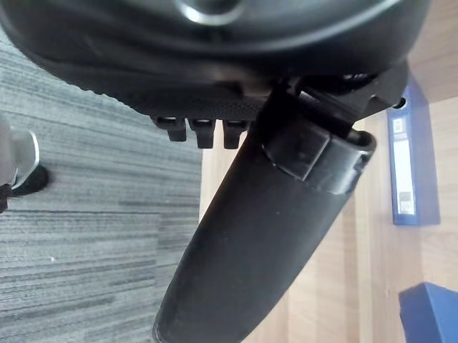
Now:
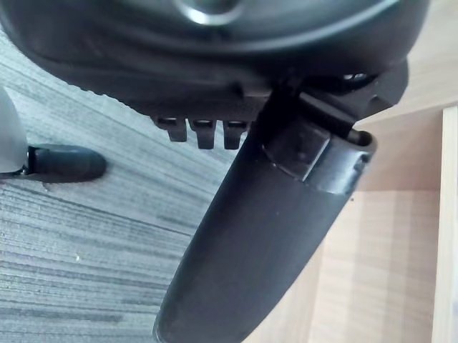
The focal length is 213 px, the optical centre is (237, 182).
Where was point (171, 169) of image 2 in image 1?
[120, 155]
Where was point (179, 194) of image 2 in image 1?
[137, 177]
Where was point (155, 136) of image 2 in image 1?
[92, 126]
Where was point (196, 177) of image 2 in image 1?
[149, 157]
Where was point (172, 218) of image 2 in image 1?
[135, 201]
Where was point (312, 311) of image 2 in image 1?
hidden
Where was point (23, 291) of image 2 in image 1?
[10, 299]
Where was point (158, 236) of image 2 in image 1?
[127, 221]
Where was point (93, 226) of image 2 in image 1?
[57, 227]
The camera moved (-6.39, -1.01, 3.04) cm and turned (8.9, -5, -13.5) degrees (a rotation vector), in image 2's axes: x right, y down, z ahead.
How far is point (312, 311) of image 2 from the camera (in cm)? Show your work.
In image 1: hidden, so can't triangulate
Estimated depth ≈ 71.9 cm
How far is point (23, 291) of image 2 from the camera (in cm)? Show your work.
In image 1: (10, 299)
Lens distortion: too large to triangulate
Estimated depth ≈ 37.0 cm
